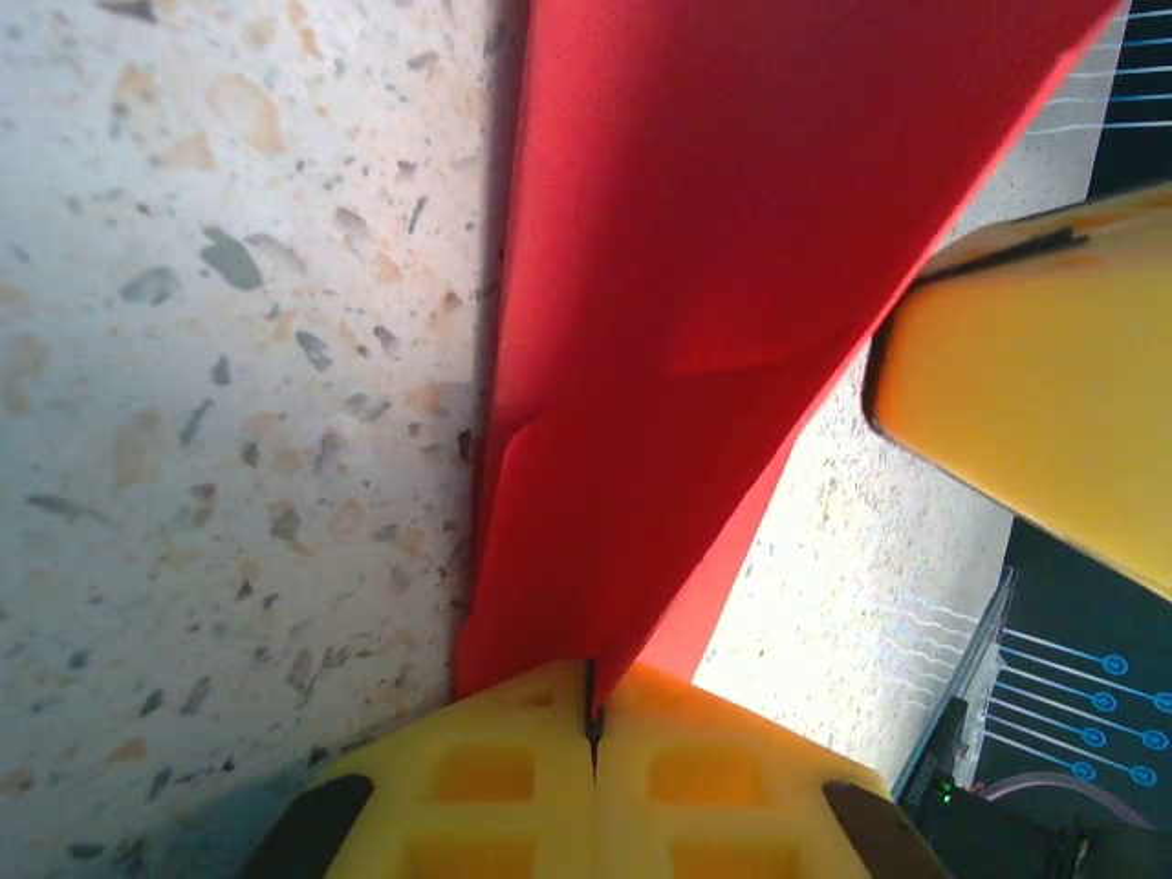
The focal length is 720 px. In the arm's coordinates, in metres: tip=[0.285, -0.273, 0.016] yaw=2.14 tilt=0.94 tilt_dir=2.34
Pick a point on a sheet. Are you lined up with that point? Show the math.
Sheet: pixel (696, 257)
Where the gripper would land if lowered vertically: (557, 681)
Gap right in the picture ~ 0.006 m
Gap up in the picture ~ 0.056 m
Picture right, in the arm's axes = (cos(yaw), sin(yaw)) = (cos(2.14), sin(2.14)) = (-0.539, 0.842)
Picture up, in the arm's axes = (-sin(yaw), cos(yaw)) = (-0.842, -0.539)
Move = gap right * picture right + gap up * picture up = 0.006 * (-0.539, 0.842) + 0.056 * (-0.842, -0.539) = (-0.050, -0.025) m
New position = tip + move = (0.285, -0.273) + (-0.050, -0.025) = (0.235, -0.298) m
Length of the move = sqrt((-0.050)**2 + (-0.025)**2) = 0.056 m
Lined up (within 0.02 m)? 0.056 >= 0.02, so no
